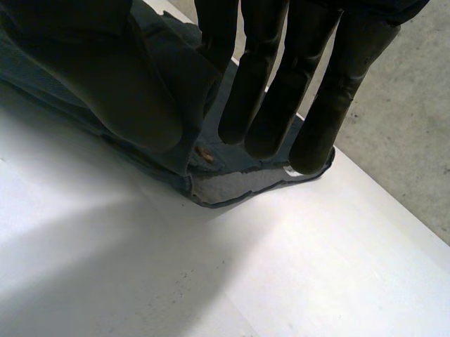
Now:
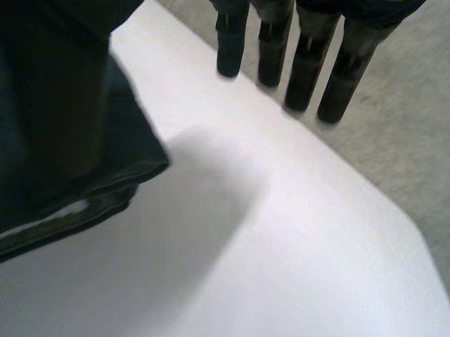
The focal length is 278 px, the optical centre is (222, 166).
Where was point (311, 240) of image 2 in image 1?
[413, 290]
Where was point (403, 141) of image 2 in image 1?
out of view
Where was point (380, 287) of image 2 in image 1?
out of view
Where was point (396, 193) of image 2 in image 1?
out of view
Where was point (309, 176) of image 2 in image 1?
[399, 236]
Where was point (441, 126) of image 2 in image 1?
out of view
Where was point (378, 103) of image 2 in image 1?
out of view
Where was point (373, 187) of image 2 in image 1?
out of view
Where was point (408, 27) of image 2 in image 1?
out of view
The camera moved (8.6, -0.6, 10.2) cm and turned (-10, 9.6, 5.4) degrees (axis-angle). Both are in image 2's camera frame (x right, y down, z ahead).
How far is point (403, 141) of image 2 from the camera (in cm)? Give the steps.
Same point in image 1: out of view, so can't triangulate
Depth: about 48.8 cm
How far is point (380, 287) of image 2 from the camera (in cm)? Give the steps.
Same point in image 1: out of view, so can't triangulate
Depth: about 28.2 cm
